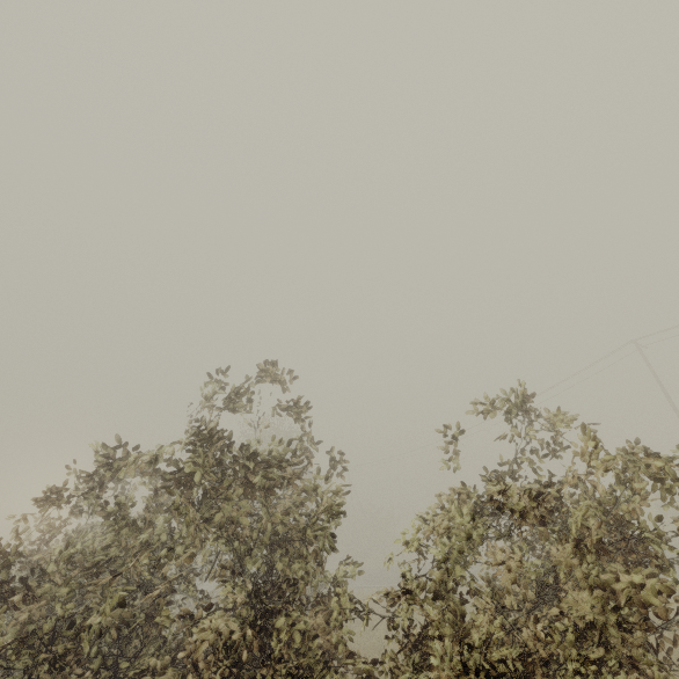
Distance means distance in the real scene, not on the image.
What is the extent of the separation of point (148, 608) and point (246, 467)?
9.39 ft

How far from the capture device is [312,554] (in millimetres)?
5228

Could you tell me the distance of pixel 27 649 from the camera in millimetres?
4174

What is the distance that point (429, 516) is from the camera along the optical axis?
5.03m

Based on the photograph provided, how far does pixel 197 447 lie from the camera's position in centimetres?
512

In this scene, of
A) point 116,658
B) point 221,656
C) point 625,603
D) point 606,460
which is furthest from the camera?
point 116,658

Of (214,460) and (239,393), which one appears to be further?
(239,393)

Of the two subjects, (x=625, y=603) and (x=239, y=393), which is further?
(x=239, y=393)

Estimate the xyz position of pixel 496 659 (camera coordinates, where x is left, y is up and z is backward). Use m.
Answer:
(-1.16, -2.38, -2.66)

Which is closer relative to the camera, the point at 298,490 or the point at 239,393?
the point at 298,490

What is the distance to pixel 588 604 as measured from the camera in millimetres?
2697

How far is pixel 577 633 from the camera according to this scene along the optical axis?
285 cm

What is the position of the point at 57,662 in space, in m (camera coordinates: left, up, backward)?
(3.24, -3.75, -4.26)

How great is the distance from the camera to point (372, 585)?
28.0 metres

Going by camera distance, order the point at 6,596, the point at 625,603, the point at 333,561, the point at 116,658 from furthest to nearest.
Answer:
the point at 333,561 > the point at 116,658 > the point at 6,596 > the point at 625,603

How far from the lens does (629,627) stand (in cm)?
277

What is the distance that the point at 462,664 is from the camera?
8.54 feet

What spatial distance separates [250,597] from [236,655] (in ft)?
3.23

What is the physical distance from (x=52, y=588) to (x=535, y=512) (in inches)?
248
